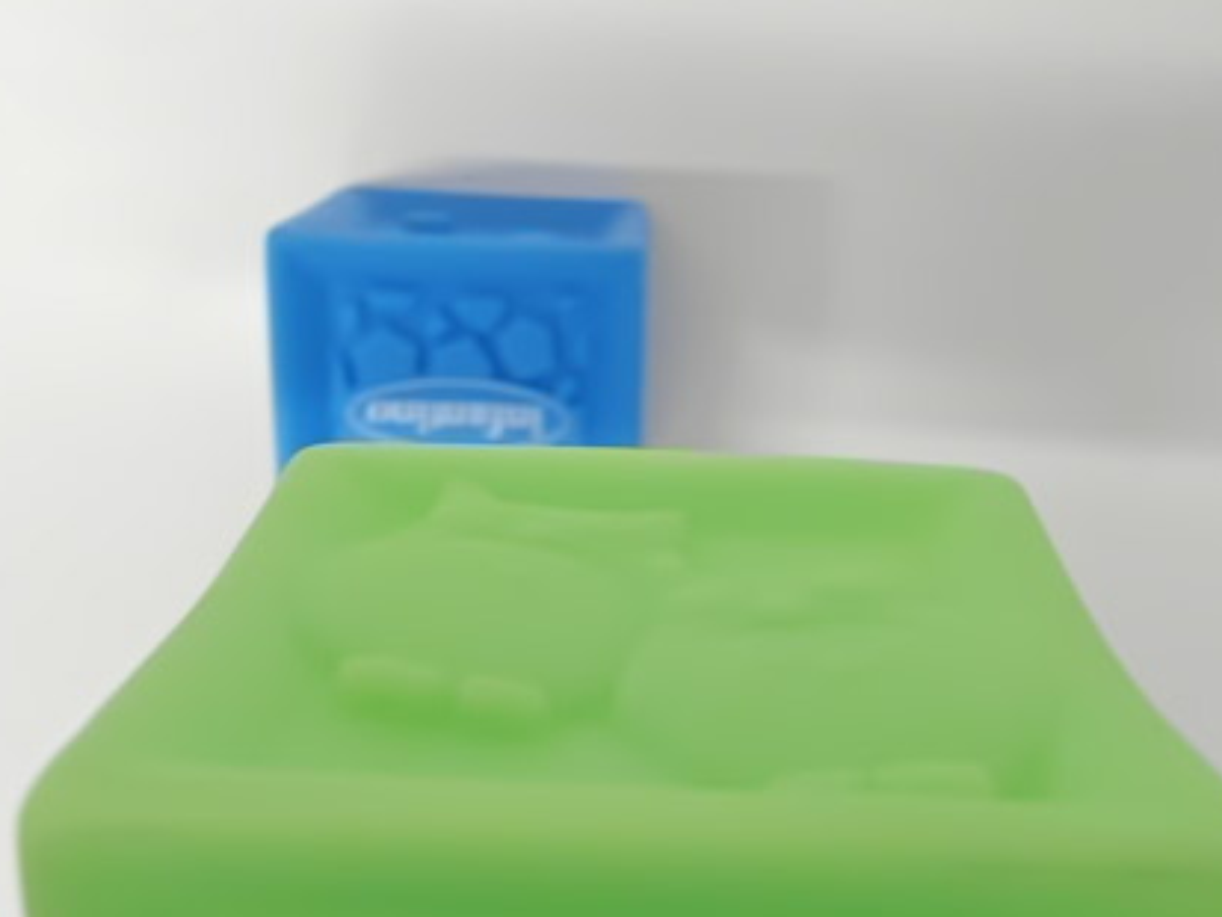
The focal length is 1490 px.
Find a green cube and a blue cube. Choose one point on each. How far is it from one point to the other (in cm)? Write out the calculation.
Green cube: pixel (365, 915), depth: about 6.9 cm
Blue cube: pixel (439, 317), depth: about 21.3 cm
Difference across the image: about 4.6 cm
Depth difference = 21.3 - 6.9 = 14.4 cm
Distance = sqrt(difference across the image^2 + depth difference^2) = sqrt(4.6^2 + 14.4^2) = 15.1 cm
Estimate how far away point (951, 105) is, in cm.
25.4
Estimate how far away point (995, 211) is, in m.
0.26
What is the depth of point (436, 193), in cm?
25.6
